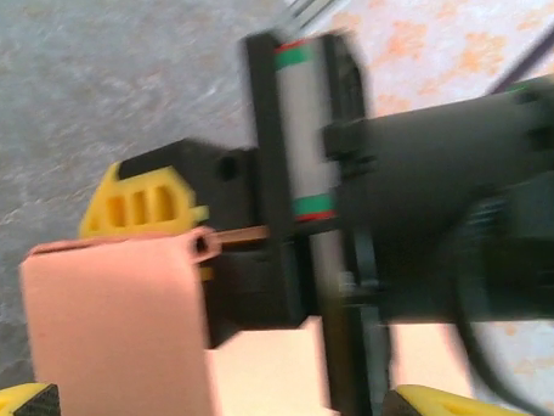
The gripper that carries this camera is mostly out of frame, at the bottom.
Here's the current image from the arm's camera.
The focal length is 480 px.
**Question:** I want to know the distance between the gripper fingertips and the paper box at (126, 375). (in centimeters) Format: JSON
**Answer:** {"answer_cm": 2}

